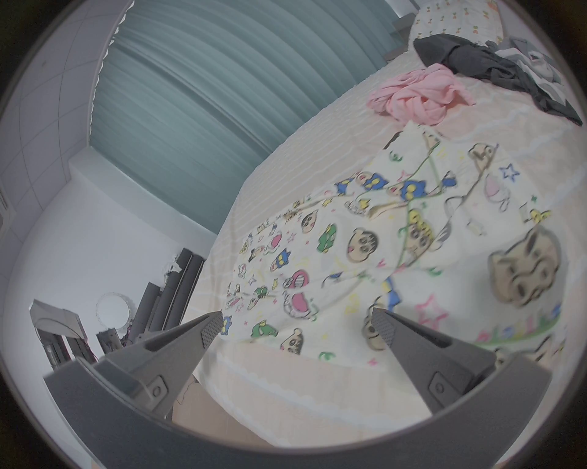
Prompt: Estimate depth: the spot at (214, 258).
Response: approximately 74.6 centimeters

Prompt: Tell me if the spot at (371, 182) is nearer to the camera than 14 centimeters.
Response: no

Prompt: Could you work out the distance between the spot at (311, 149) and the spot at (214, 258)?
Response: approximately 67.3 centimeters

